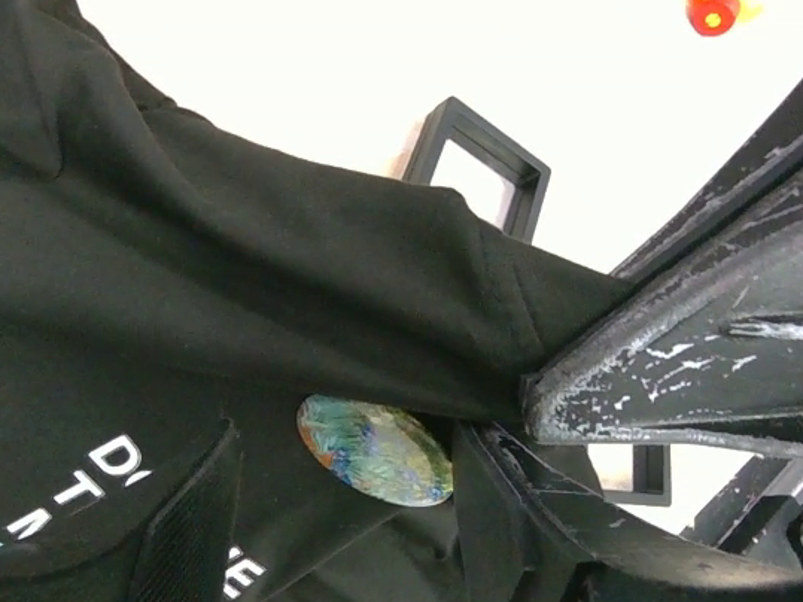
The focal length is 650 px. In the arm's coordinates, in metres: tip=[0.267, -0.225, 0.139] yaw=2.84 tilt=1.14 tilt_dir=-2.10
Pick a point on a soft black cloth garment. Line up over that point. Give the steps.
Soft black cloth garment: pixel (37, 276)
Going straight down, the gripper lands at: (325, 436)
Error right in the image: about -0.070 m
Error up in the image: about 0.044 m
Image right, in the arm's axes = (cos(yaw), sin(yaw)) = (cos(2.84), sin(2.84)) = (-0.955, 0.297)
Image up, in the arm's axes = (-sin(yaw), cos(yaw)) = (-0.297, -0.955)
Move = error right * image right + error up * image up = -0.070 * (-0.955, 0.297) + 0.044 * (-0.297, -0.955) = (0.054, -0.063) m
Goal = tip + move = (0.267, -0.225) + (0.054, -0.063) = (0.321, -0.288) m
Distance to move = sqrt(0.054^2 + (-0.063)^2) = 0.083 m
Lined up to begin with (within 0.02 m)? 0.083 >= 0.02, so no
